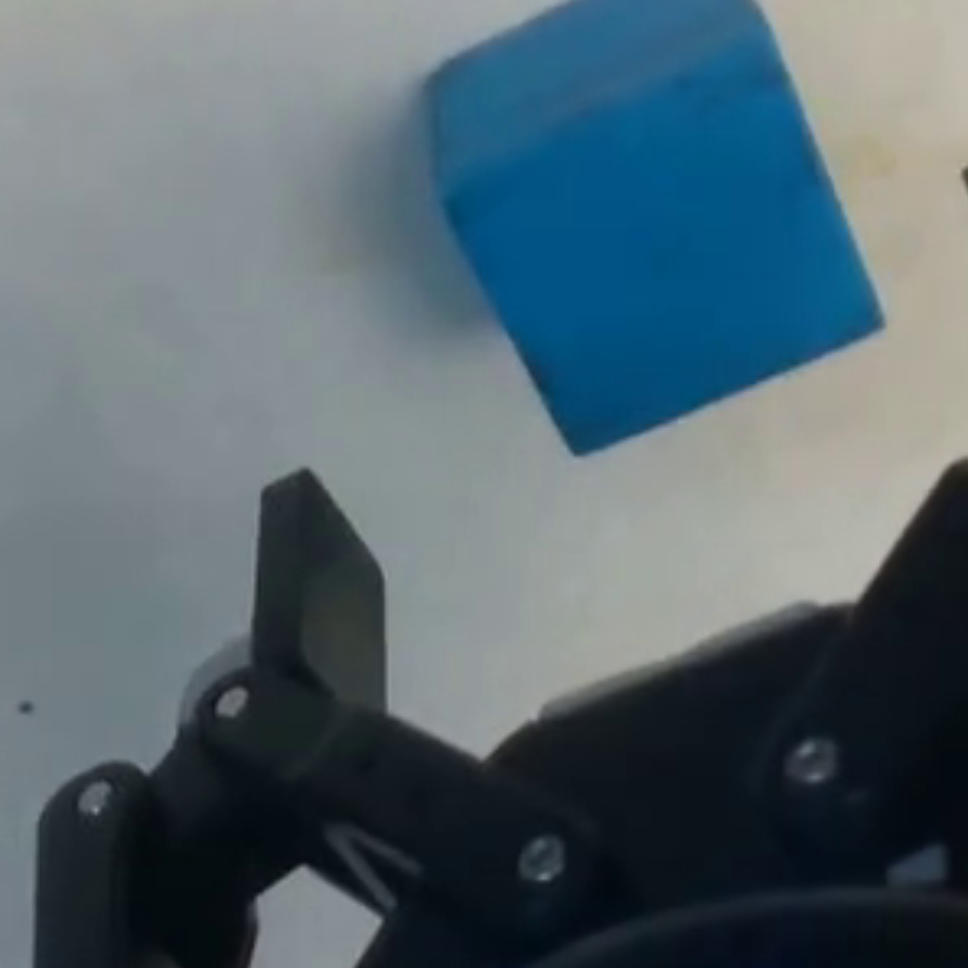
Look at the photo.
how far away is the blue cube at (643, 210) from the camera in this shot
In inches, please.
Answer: 10.8 inches.
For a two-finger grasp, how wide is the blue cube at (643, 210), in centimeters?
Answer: 4.9 centimeters.
